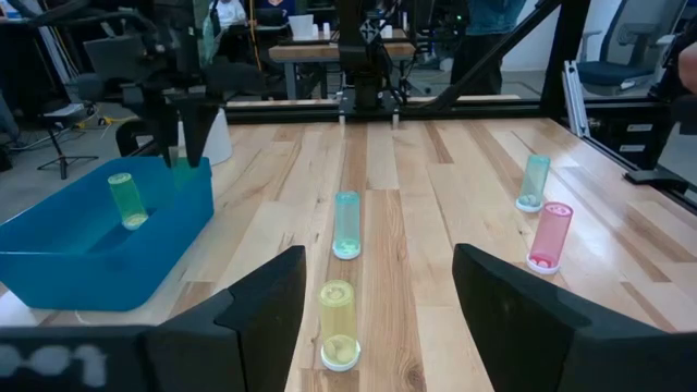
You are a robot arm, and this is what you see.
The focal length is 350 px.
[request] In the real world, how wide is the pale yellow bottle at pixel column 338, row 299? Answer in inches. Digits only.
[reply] 0.9
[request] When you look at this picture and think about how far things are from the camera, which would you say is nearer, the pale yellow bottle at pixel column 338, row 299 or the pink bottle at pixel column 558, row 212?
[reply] pale yellow bottle
